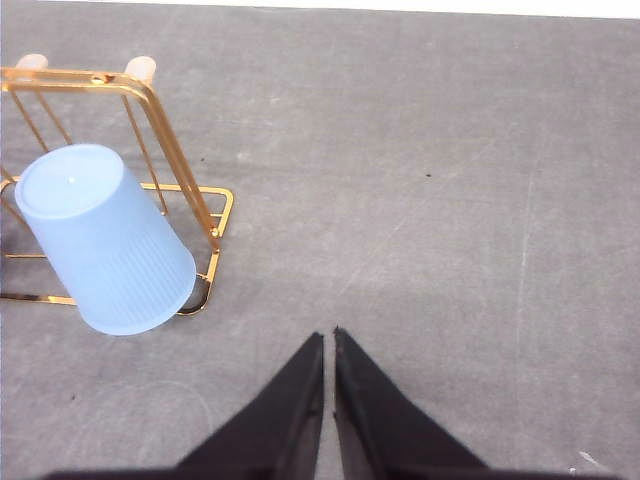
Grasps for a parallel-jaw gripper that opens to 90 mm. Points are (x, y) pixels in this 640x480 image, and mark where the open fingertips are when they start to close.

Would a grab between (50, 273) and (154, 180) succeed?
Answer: Yes

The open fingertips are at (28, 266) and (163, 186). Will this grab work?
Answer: Yes

